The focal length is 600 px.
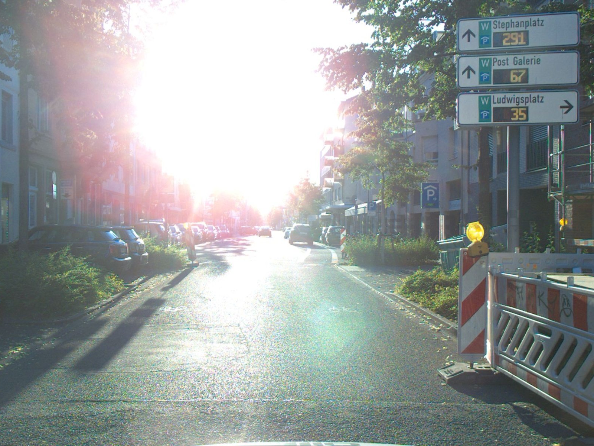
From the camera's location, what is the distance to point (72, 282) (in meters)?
10.3

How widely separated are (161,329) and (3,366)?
2642 millimetres

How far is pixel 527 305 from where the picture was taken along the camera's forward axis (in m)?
5.75

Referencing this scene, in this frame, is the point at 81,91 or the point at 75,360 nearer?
the point at 75,360

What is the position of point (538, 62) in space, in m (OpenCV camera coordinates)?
(3.74, -2.36, 9.38)

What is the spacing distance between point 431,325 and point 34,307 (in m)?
6.33

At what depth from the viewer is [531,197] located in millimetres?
23787

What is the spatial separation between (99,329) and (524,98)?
7382mm

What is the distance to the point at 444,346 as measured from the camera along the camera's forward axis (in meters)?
7.87

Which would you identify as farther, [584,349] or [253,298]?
[253,298]

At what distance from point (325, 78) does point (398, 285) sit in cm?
530

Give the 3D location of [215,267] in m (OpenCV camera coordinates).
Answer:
(-2.87, 1.50, 21.15)

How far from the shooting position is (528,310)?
5.71 meters

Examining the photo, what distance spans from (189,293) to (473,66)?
7.46 m

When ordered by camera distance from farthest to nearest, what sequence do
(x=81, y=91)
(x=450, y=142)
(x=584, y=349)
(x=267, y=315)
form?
(x=450, y=142)
(x=81, y=91)
(x=267, y=315)
(x=584, y=349)

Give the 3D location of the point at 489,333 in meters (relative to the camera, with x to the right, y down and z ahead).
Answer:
(2.01, 1.10, 6.32)

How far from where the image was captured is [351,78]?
12.6 meters

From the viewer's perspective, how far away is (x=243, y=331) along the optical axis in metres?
8.65

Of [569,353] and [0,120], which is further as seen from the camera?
[0,120]

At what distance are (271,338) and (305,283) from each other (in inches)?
290

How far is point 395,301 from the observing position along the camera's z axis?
1218cm

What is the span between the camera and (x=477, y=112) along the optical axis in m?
9.53

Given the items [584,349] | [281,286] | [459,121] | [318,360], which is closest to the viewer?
[584,349]
